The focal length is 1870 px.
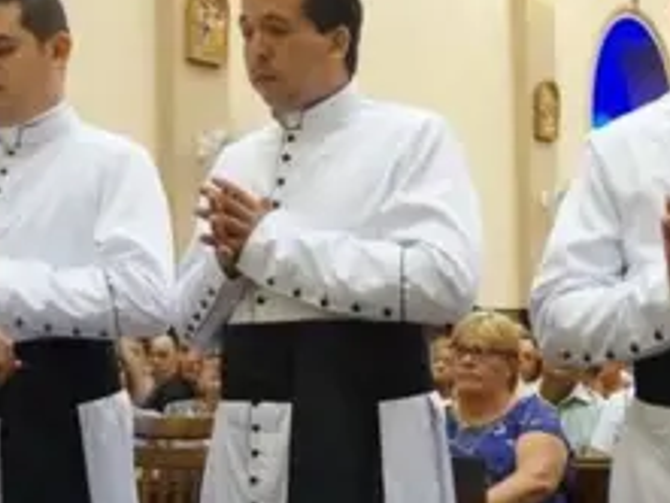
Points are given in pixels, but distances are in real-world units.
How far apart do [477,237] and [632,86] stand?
12484mm

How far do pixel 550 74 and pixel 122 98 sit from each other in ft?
15.2

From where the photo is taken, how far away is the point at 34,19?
146 inches

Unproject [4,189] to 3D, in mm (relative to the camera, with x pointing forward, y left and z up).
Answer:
(3826, 644, 120)

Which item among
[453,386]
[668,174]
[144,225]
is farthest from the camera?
[453,386]

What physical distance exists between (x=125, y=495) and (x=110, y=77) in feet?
17.3

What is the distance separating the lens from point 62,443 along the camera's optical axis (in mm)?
3600

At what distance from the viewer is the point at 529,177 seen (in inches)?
489

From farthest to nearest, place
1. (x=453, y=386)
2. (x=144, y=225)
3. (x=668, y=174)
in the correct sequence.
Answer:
1. (x=453, y=386)
2. (x=144, y=225)
3. (x=668, y=174)

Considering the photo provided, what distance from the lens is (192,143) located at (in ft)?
30.1

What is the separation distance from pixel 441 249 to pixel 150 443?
2.75 metres

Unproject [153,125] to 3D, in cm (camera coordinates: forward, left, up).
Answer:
(908, 85, 59)

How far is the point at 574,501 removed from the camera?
6.01 m

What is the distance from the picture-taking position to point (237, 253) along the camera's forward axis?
332 centimetres

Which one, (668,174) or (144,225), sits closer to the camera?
(668,174)

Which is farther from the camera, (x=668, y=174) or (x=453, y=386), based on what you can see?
(x=453, y=386)

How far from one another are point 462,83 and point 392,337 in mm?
8647

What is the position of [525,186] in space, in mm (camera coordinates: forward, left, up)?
(12441, -1267, 437)

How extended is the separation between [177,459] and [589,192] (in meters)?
2.50

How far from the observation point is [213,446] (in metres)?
3.51

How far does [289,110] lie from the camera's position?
3606 mm

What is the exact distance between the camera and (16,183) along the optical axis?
3818 millimetres
